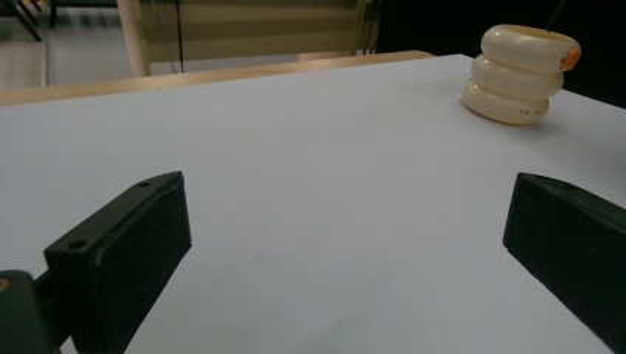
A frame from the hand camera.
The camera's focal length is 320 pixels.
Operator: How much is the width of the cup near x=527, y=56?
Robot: 3.9 inches.
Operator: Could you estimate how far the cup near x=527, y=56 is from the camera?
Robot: 13.7 inches.
